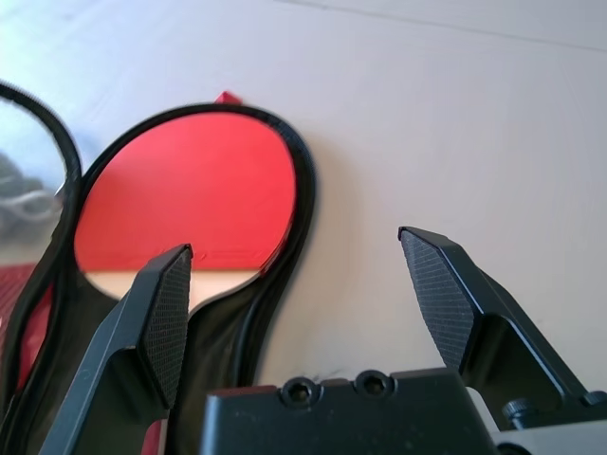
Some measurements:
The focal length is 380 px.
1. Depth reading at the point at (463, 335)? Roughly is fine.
9 centimeters.
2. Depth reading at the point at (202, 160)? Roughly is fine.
27 centimeters.
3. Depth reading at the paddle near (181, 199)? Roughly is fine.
25 centimeters.
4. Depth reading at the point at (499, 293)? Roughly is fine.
9 centimeters.
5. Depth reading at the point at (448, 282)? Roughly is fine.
10 centimeters.
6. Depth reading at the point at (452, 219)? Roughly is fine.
23 centimeters.
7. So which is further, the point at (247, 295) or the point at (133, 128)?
The point at (133, 128).
